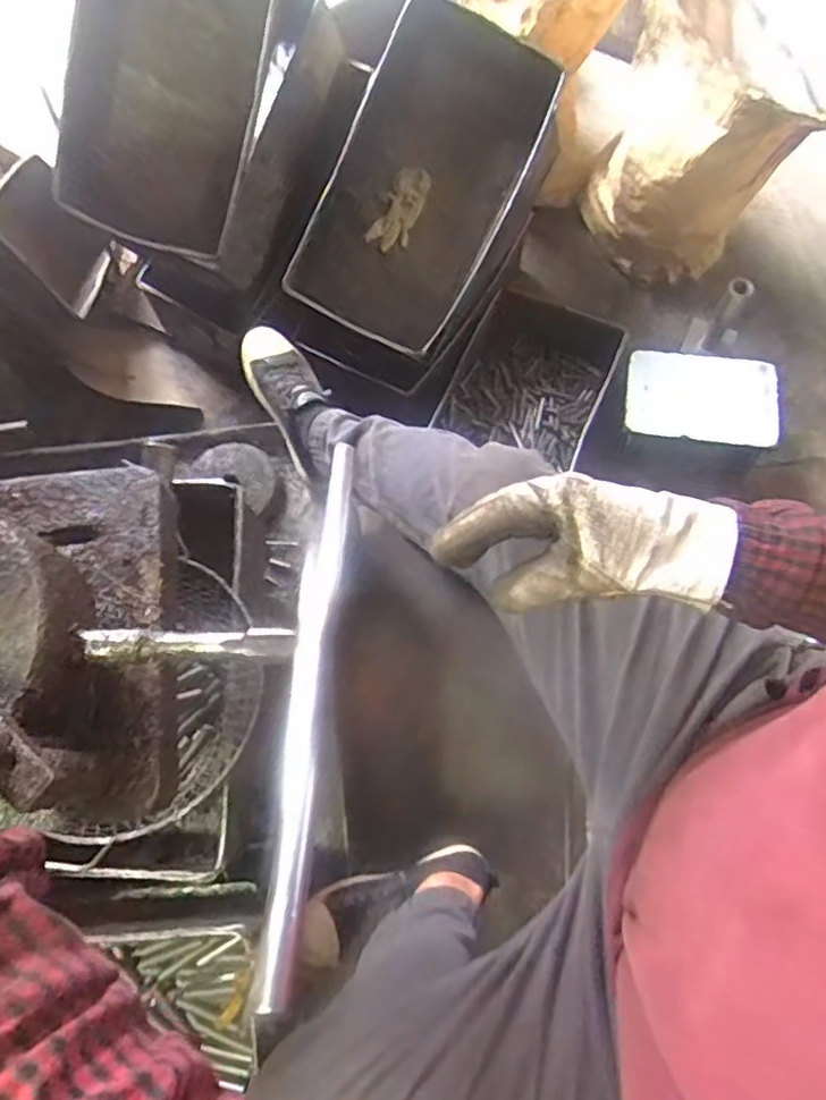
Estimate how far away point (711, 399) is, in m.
1.40
